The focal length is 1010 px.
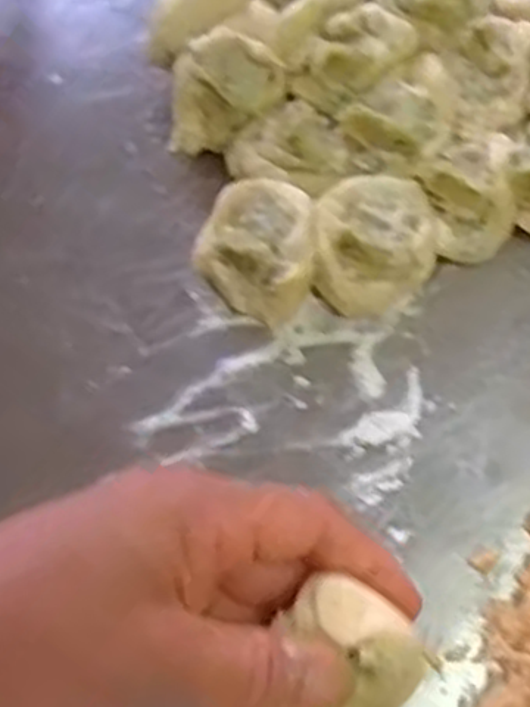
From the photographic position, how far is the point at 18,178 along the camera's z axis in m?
0.42

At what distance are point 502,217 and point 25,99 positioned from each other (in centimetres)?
20.1

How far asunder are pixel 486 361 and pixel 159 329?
129mm

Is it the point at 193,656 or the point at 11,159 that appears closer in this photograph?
the point at 193,656

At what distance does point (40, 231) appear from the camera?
0.42m

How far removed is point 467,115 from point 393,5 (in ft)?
0.17

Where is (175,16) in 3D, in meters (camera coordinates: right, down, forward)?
(-0.033, -0.127, 0.390)

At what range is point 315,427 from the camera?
0.39 meters

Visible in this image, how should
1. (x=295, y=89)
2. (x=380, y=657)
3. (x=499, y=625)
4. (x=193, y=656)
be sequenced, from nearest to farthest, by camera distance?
(x=193, y=656) < (x=380, y=657) < (x=499, y=625) < (x=295, y=89)

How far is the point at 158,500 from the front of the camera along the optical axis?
0.930 ft

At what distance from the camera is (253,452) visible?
38.5 centimetres

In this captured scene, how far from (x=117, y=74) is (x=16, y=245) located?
0.08 metres

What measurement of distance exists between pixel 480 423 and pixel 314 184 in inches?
4.42

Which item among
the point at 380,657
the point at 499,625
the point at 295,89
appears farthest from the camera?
the point at 295,89

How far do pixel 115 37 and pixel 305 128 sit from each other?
0.325 ft

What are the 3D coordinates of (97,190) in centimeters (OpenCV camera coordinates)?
(-6.7, -6.6, 41.7)

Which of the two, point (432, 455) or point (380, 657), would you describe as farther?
point (432, 455)

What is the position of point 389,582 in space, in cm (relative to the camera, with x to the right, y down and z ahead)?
(3.9, 7.3, 31.5)

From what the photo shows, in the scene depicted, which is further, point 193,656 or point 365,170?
point 365,170

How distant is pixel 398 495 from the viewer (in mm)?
378

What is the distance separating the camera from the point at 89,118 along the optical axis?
421 millimetres

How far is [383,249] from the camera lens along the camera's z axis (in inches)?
14.60

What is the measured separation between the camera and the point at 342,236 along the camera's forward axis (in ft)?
1.23
